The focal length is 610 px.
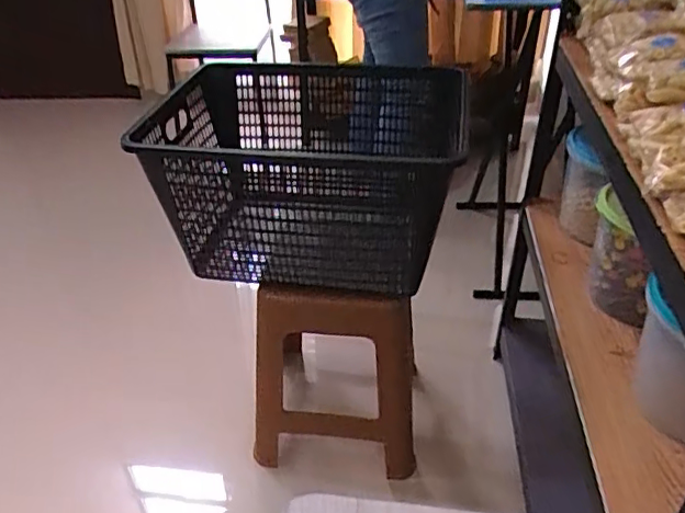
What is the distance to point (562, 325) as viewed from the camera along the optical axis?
1.137 metres

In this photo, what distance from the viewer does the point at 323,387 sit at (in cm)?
161.7

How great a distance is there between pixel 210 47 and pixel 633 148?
1909 millimetres

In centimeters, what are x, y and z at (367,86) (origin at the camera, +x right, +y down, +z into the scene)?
(4.9, -34.3, 123.7)

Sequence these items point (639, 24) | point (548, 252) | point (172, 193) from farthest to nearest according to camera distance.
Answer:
1. point (548, 252)
2. point (172, 193)
3. point (639, 24)

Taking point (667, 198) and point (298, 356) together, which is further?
point (298, 356)

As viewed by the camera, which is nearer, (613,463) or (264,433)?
(613,463)

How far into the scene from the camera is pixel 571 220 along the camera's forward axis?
126.5cm

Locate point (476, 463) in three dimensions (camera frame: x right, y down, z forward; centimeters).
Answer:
(31.9, 49.4, 148.5)

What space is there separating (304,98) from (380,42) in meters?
0.935

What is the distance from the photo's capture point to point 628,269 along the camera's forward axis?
102.1cm

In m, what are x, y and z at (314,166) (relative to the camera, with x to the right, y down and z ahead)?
(-0.046, -0.148, 1.003)

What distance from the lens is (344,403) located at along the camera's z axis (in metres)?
1.572

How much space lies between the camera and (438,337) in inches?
76.73

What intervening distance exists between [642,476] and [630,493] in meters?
0.031

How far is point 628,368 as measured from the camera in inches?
39.76

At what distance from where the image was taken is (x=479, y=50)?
2.742 metres

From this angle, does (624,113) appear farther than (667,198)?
Yes

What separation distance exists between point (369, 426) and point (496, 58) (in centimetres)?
181.9

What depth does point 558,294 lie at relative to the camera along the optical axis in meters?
1.210

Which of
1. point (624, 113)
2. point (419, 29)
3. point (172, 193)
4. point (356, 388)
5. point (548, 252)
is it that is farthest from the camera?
point (419, 29)

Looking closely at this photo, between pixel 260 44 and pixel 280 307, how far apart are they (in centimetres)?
168.0

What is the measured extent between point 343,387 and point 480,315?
0.581 metres
